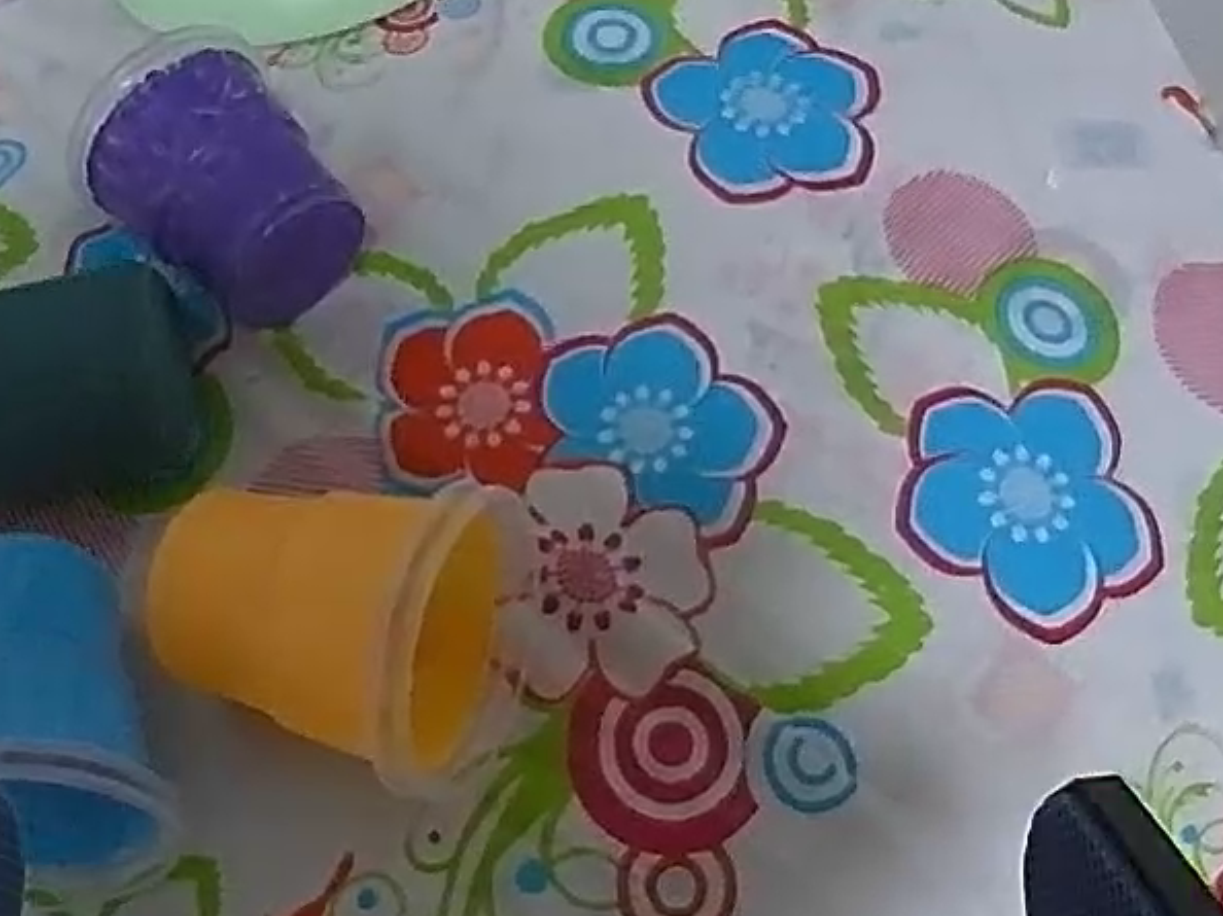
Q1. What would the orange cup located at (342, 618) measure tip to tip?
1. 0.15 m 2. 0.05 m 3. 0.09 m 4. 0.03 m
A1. 3.

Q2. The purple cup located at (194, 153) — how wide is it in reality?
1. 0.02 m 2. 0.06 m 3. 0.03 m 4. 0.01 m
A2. 2.

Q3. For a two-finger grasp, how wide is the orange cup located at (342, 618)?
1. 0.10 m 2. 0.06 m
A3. 2.

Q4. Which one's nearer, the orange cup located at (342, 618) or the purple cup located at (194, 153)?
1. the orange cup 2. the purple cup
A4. 1.

